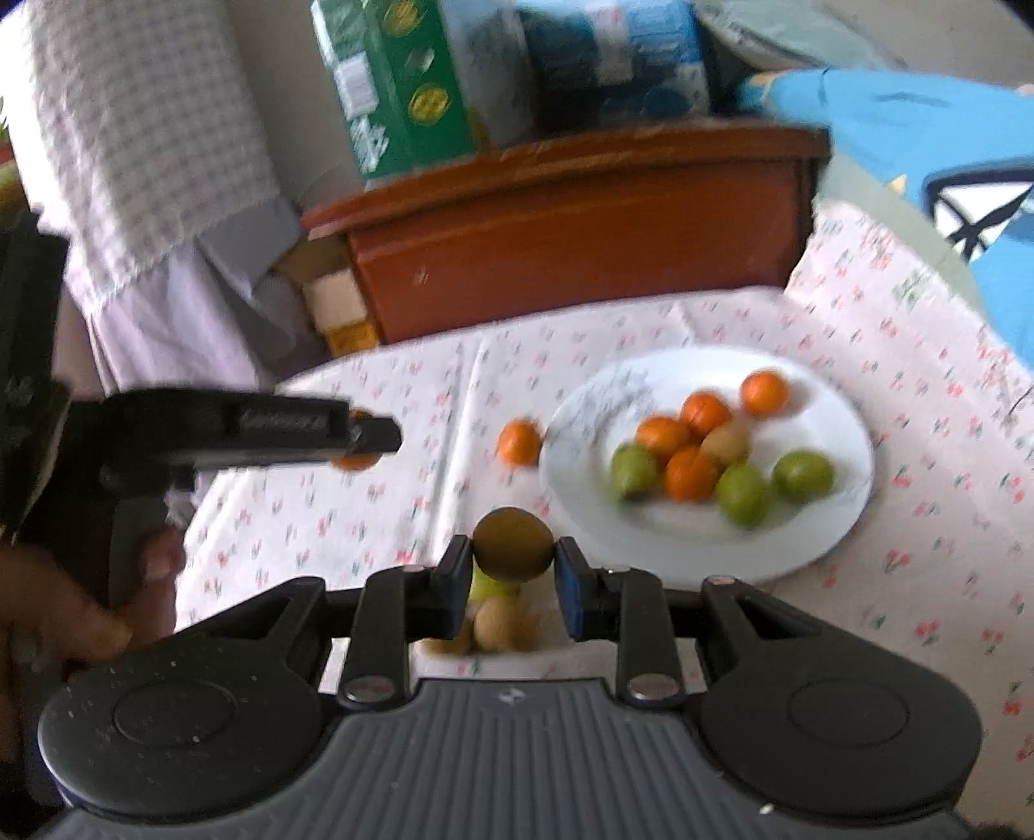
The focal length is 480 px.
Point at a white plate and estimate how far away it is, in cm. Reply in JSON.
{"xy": [684, 543], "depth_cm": 22.1}
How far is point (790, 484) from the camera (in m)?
0.215
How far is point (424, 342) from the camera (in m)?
0.467
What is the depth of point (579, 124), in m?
0.532
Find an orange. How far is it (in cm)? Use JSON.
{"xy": [691, 473], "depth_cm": 23.5}
